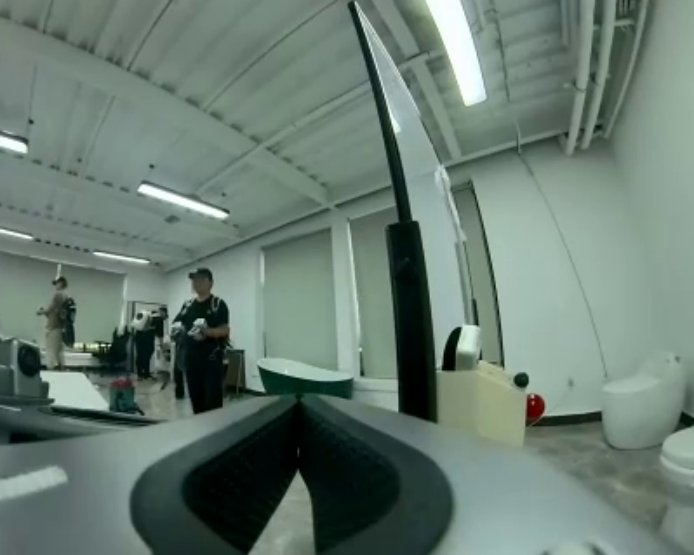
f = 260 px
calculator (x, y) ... Not in this picture
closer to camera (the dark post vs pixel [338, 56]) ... The dark post
